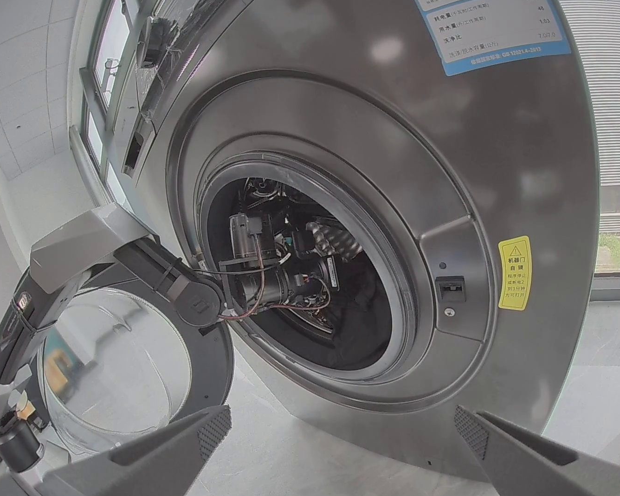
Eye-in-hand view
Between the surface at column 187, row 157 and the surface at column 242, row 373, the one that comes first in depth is the surface at column 187, row 157.
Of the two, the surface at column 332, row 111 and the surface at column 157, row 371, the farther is the surface at column 157, row 371.
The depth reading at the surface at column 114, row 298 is 33.1cm.
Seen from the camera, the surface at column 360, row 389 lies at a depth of 30.6cm.
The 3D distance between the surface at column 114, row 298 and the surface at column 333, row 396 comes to 40.4cm.
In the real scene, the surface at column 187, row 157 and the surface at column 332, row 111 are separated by 20.0cm, point to point.
